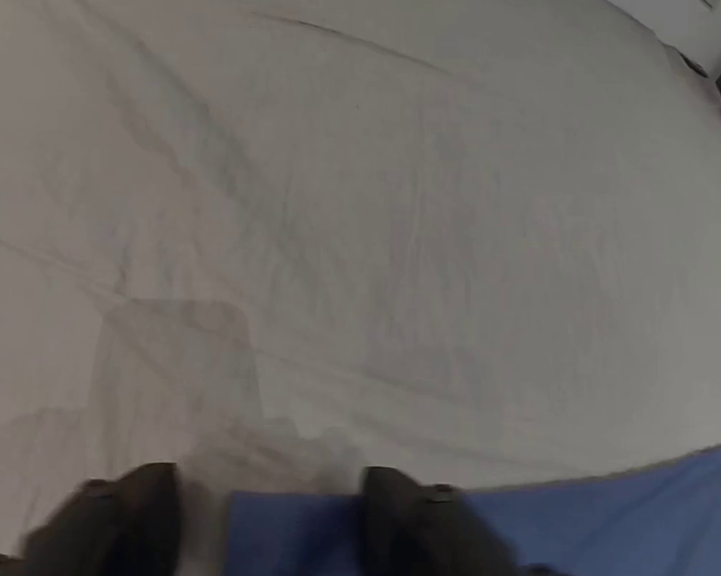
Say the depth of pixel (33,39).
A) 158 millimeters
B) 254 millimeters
A
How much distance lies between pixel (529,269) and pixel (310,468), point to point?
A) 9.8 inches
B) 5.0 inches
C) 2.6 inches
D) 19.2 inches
B
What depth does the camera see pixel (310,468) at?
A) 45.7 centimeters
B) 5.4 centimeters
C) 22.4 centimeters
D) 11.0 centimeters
D
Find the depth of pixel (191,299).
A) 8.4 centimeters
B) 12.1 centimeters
B
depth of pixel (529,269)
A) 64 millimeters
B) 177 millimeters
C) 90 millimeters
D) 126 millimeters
B
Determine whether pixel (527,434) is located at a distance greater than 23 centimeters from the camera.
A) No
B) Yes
A
